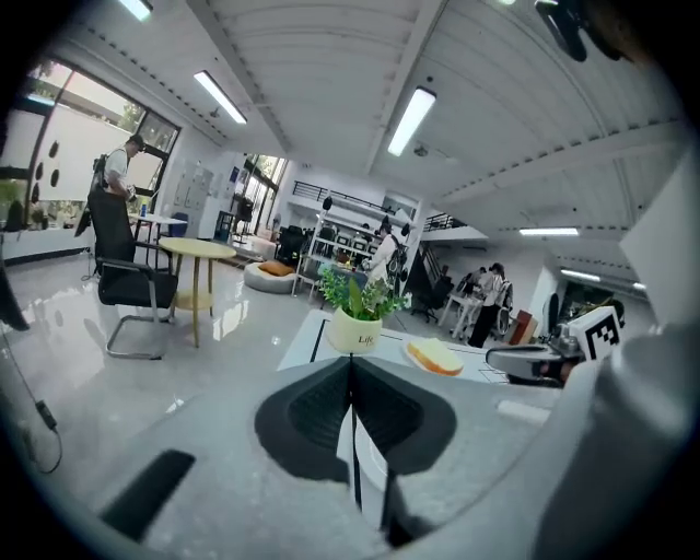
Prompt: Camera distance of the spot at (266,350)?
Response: About 128.2 centimeters.

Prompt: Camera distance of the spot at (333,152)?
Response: About 298.5 centimeters.

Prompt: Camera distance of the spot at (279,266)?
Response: About 270.6 centimeters.

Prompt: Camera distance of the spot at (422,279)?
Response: About 589.0 centimeters.

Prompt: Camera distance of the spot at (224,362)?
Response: About 97.9 centimeters.

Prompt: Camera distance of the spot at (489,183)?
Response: About 198.2 centimeters.

